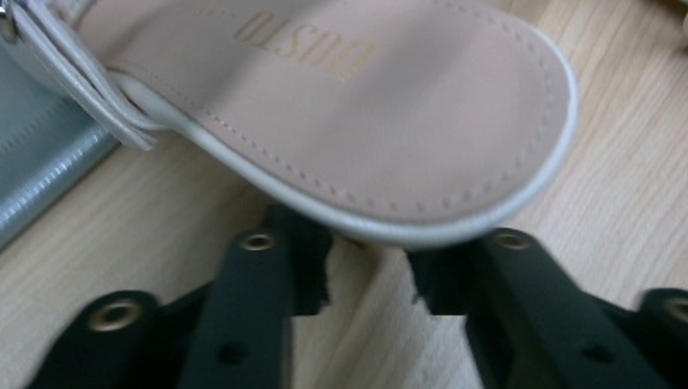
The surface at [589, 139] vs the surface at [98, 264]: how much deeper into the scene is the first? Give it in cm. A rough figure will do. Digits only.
2
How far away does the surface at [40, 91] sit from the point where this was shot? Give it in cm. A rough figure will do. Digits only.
13
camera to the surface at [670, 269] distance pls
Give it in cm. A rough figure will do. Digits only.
12
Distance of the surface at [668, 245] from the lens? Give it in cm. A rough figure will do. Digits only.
12
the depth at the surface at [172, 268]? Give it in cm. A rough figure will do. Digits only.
12
